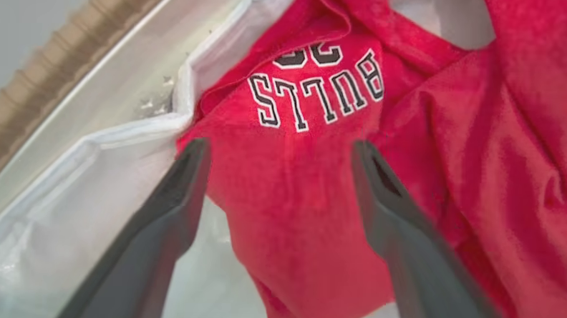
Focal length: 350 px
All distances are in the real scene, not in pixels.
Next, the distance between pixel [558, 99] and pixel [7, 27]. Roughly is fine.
13 inches.

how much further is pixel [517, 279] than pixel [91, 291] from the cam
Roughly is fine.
3 inches.

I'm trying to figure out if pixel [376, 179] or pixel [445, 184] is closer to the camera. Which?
Pixel [376, 179].

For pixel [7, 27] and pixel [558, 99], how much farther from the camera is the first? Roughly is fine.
4 inches.

